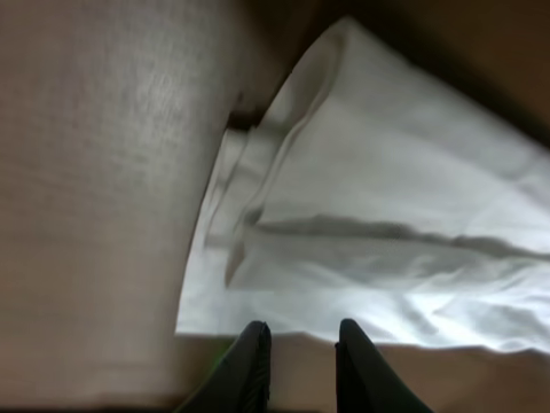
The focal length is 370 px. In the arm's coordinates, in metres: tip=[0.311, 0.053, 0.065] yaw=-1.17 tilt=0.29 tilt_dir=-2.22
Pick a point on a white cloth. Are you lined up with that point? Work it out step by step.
White cloth: pixel (395, 218)
Spot straight below the gripper: (270, 198)
Offset right in the image ≈ 0.053 m
Offset up in the image ≈ -0.020 m
Image right, in the arm's axes = (cos(yaw), sin(yaw)) = (cos(-1.17), sin(-1.17)) = (0.390, -0.921)
Image up, in the arm's axes = (-sin(yaw), cos(yaw)) = (0.921, 0.390)
Move = offset right × image right + offset up × image up = 0.053 × (0.390, -0.921) + (-0.020) × (0.921, 0.390) = (0.002, -0.057) m
Target = tip + move = (0.311, 0.053) + (0.002, -0.057) = (0.313, -0.004) m
Length of the move = √(0.002² + (-0.057)²) = 0.057 m
Lined up (within 0.02 m)? 0.057 ≥ 0.02, so no
